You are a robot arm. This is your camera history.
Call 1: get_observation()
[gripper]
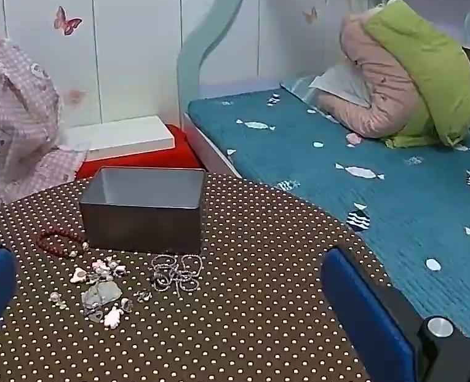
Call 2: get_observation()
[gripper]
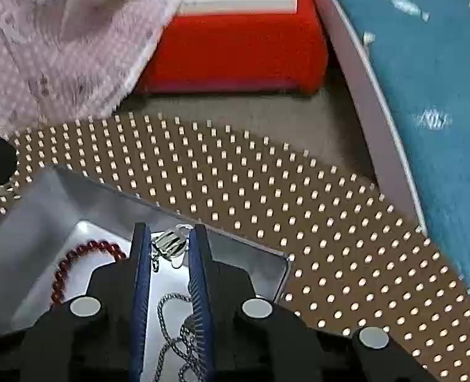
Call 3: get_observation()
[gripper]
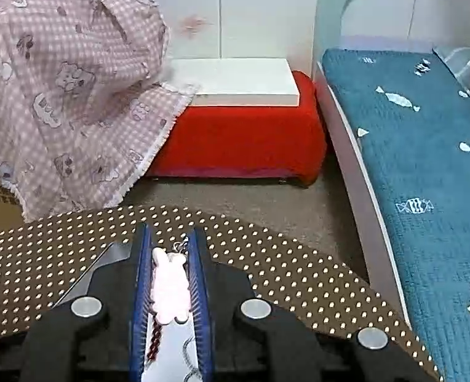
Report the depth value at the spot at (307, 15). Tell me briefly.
It's about 1.323 m away.

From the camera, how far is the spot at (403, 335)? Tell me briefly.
Looks like 0.300 m.

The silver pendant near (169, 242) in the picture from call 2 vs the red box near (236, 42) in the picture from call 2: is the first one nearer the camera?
yes

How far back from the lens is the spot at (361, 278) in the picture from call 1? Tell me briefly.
Maybe 0.097 m.

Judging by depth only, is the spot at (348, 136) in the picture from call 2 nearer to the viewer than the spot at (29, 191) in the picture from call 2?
no

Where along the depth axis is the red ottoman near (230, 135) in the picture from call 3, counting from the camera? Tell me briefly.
It's about 1.263 m away.

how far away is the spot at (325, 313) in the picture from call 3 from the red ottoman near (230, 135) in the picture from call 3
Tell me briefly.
I'd say 0.992 m.

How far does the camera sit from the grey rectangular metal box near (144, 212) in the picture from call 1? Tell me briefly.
Estimated at 0.413 m.

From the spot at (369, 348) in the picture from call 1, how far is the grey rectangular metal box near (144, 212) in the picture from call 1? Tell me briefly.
Close to 0.353 m.

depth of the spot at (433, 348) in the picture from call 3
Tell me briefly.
0.556 m from the camera.

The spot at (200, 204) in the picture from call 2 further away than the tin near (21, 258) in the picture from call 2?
yes

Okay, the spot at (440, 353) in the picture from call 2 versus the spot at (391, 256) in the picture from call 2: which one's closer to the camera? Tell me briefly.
Pretty sure it's the spot at (440, 353) in the picture from call 2.

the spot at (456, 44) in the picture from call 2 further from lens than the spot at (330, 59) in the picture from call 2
no

